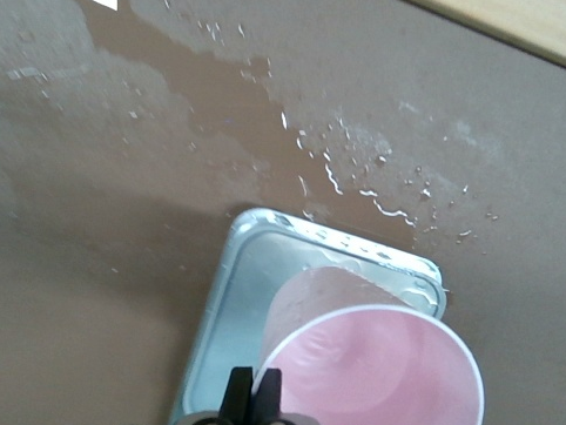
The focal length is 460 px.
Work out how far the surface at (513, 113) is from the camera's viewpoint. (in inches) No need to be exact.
12 in
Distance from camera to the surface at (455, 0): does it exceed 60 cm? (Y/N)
N
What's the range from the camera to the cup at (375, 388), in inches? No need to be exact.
8 in
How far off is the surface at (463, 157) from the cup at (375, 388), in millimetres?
175 mm
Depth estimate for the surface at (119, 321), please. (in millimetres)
307 mm
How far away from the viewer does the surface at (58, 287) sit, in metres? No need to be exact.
0.30 m
